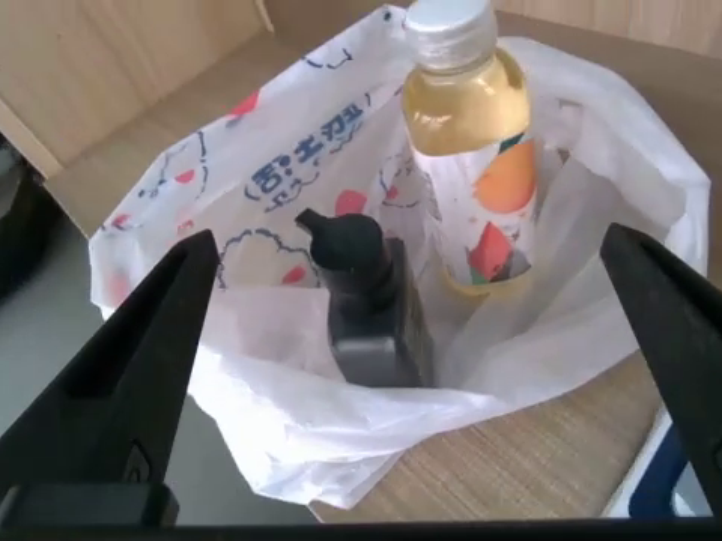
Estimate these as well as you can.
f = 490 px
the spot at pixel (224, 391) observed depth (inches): 8
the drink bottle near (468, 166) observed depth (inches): 9
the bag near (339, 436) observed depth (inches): 8
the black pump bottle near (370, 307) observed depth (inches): 9
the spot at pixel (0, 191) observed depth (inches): 62
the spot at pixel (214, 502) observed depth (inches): 41
